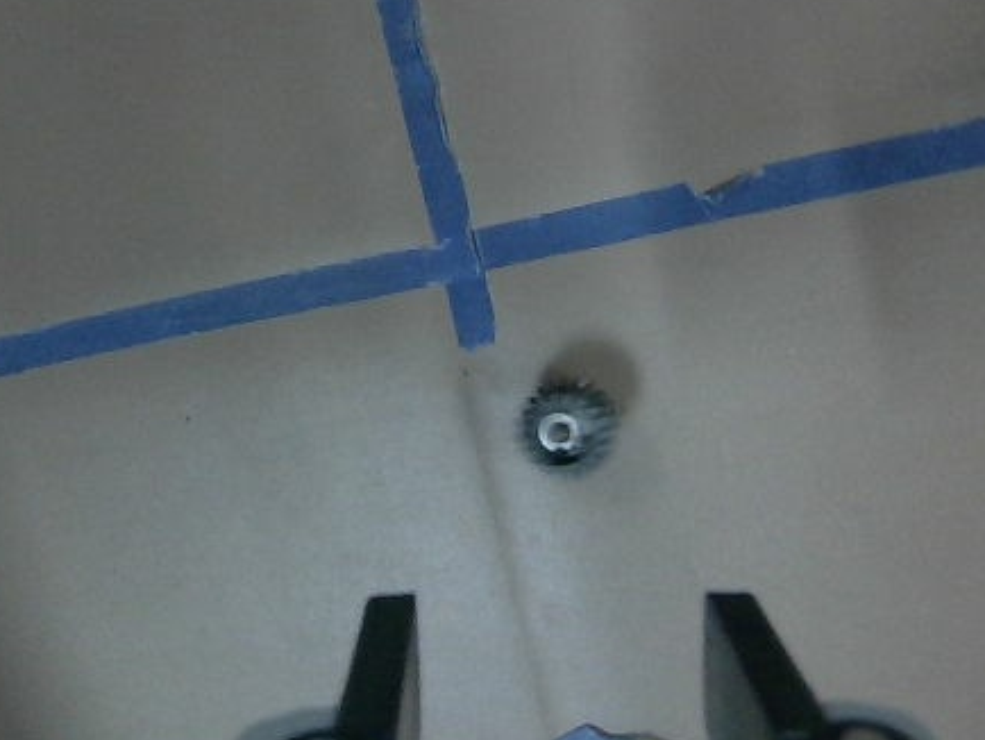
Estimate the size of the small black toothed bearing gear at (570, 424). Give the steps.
Actual size ≈ 2.2 cm
Opposite edges: (523, 424), (616, 424)
Size in the image = 616 - 523 = 93 px
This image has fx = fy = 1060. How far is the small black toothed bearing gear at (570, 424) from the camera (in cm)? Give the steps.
Distance from the camera = focal length · actual size / size in the image = 1060 · 2.2 / 93 = 25.1 cm
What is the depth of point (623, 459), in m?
0.249
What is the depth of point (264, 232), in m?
0.254
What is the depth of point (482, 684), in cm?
26.8
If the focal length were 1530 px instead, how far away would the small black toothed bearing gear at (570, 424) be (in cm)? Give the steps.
Distance from the camera = focal length · actual size / size in the image = 1530 · 2.2 / 93 = 36.2 cm
